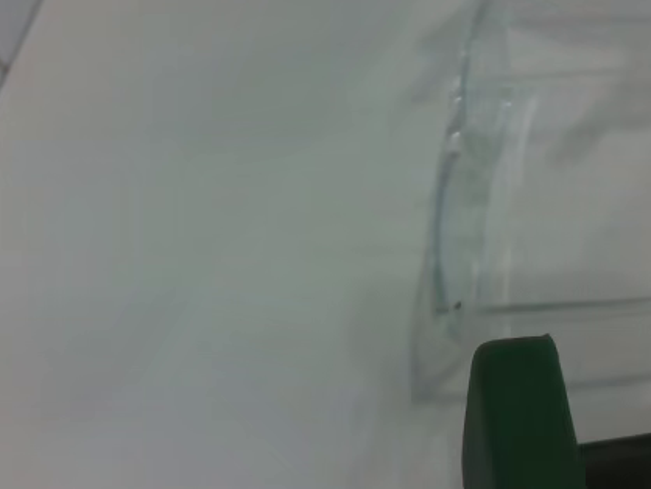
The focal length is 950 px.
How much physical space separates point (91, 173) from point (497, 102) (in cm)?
18.8

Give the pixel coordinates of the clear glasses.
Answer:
(455,200)

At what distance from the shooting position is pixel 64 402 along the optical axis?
372 millimetres

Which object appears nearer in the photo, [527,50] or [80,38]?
[527,50]

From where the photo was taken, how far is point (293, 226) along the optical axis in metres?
0.384

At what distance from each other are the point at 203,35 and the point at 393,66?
0.354ft

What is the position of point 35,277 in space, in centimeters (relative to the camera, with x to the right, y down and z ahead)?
(-12.8, 1.5, 41.5)

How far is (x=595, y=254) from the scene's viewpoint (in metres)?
0.332

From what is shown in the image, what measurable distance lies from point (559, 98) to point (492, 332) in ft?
0.345

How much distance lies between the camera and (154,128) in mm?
444

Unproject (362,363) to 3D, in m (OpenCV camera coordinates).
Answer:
(0.013, 0.043, 0.337)

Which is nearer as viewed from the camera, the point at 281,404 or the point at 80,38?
the point at 281,404

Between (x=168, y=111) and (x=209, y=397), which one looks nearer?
(x=209, y=397)

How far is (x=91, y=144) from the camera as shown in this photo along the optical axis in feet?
1.485

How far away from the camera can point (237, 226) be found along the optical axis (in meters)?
0.394

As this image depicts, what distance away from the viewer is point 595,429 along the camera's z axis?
29.7 centimetres

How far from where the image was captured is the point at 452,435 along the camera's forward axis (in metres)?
0.311

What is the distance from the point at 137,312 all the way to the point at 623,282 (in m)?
0.188
